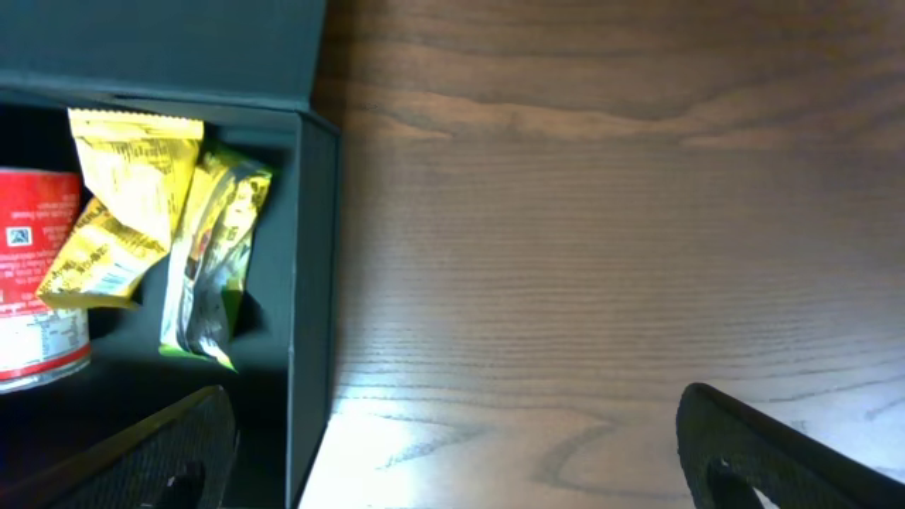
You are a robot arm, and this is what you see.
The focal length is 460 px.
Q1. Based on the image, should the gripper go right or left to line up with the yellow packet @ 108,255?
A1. left

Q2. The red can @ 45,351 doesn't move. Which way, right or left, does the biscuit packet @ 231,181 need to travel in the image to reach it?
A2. left

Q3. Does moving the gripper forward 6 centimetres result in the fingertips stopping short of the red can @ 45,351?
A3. yep

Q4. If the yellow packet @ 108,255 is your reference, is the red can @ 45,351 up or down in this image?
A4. down

